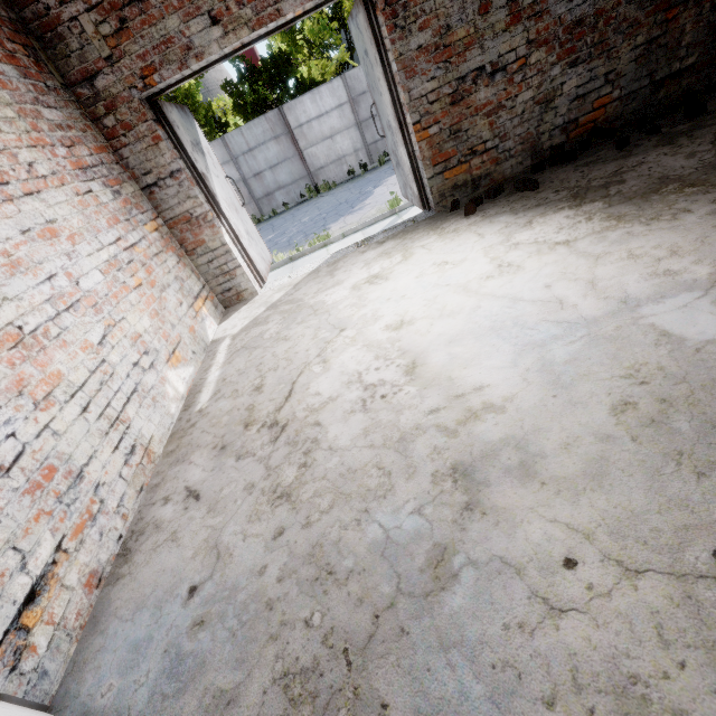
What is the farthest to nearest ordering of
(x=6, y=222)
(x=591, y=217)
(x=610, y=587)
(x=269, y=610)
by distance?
(x=591, y=217)
(x=6, y=222)
(x=269, y=610)
(x=610, y=587)

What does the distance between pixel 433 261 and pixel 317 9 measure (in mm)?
2636

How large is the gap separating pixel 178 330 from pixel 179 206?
4.97ft

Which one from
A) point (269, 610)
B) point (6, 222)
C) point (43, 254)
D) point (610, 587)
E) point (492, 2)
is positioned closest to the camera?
point (610, 587)

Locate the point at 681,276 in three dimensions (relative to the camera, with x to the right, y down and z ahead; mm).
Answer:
(1732, -434, 1914)

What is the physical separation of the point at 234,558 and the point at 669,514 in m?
1.69

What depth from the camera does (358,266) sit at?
3.94 meters

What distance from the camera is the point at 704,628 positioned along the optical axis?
36.3 inches

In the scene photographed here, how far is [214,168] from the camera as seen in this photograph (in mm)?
4652

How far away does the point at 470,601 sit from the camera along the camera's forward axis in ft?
3.81

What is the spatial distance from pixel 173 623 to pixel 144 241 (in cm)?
326

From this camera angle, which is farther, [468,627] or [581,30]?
[581,30]

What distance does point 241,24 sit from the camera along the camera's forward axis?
322 centimetres

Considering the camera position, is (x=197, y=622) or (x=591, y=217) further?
(x=591, y=217)

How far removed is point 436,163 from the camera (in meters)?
4.02

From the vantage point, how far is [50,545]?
1.67 m

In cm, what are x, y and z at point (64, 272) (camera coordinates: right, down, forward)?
(-196, -57, 239)

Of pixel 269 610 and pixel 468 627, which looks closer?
pixel 468 627

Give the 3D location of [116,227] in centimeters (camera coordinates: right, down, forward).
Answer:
(-211, -114, 314)

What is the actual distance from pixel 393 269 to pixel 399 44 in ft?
7.01

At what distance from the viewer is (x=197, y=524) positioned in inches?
74.7

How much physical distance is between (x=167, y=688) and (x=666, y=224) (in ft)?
11.7

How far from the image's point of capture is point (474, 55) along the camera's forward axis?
3.55 meters
